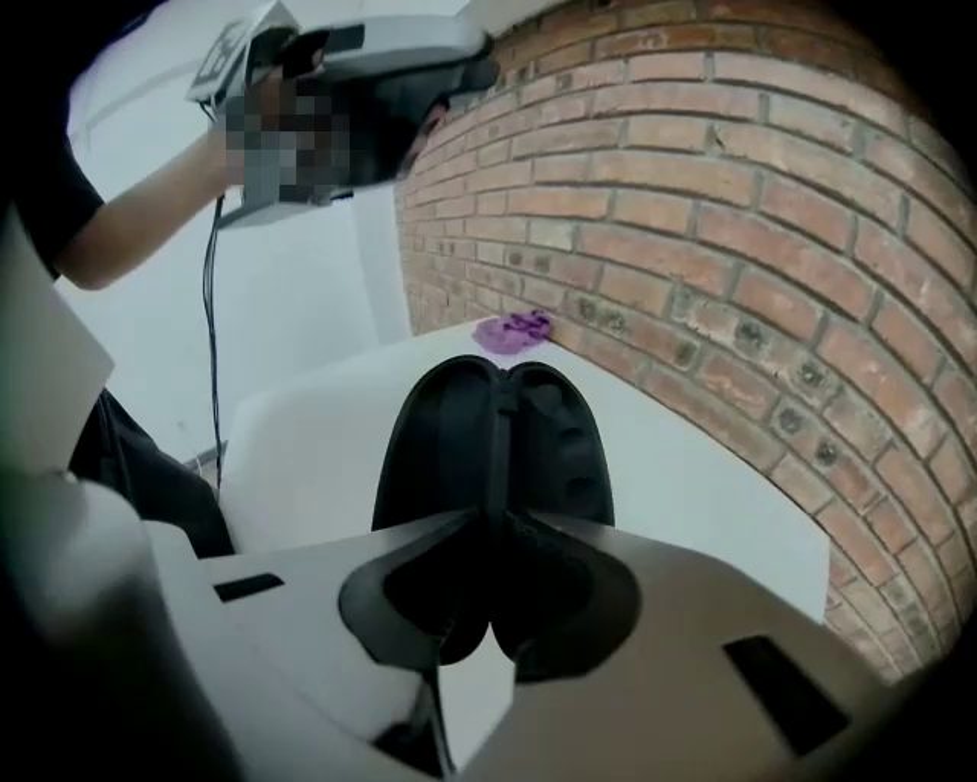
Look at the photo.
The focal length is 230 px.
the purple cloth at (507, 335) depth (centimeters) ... 42
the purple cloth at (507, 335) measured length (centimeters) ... 15
